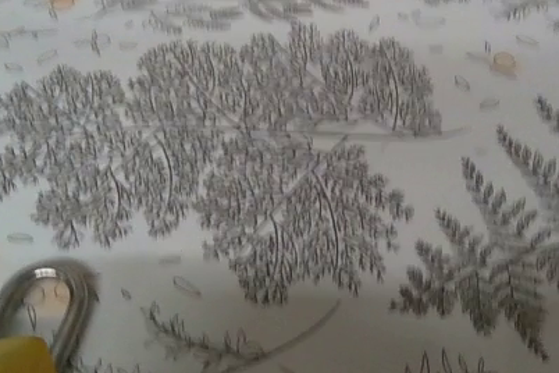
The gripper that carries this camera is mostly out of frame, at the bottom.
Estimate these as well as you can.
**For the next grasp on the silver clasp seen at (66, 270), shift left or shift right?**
Left

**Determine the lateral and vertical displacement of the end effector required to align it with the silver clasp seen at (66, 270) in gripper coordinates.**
Left by 7.2 cm / down by 2.2 cm

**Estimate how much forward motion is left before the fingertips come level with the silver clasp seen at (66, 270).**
5.4 cm

